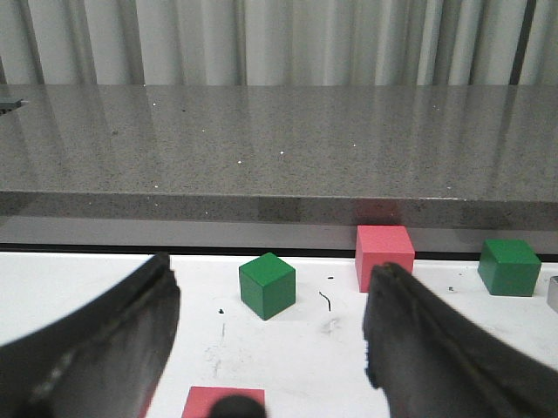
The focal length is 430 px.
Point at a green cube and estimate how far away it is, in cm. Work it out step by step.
Location: (267, 284)
Edges: (267, 253), (267, 320)
Size in pixels = 320 - 253 = 67 px
True size: about 7.5 cm
Distance = focal length * true size / size in pixels = 430 * 7.5 / 67 = 48.1 cm
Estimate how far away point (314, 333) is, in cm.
46.6
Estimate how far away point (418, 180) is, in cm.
58.6
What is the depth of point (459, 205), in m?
0.540
